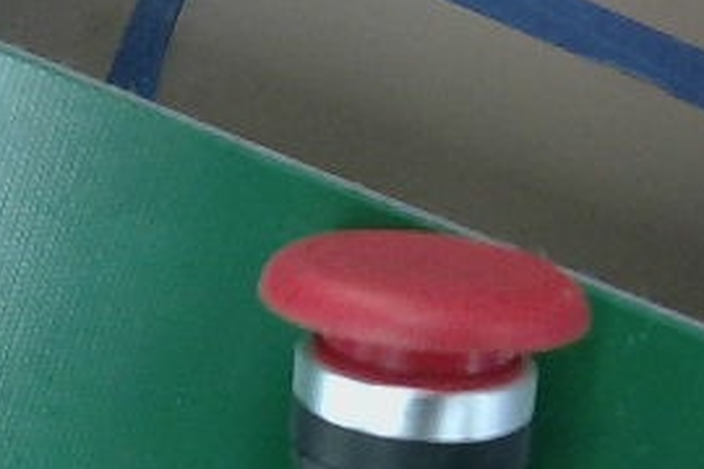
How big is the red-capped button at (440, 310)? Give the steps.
Real size ≈ 4.2 cm
Edges: (263, 291), (587, 326)
Size in the image = sqrt((587 - 263)^2 + (326 - 291)^2) = 326 px
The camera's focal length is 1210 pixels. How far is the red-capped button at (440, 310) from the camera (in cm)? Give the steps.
Distance = focal length * real size / size in the image = 1210 * 4.2 / 326 = 15.6 cm
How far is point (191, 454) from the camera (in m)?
0.172
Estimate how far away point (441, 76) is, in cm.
23.2
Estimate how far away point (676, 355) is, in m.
0.169
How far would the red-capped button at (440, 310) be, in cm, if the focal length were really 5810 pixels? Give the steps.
Distance = focal length * real size / size in the image = 5810 * 4.2 / 326 = 74.9 cm
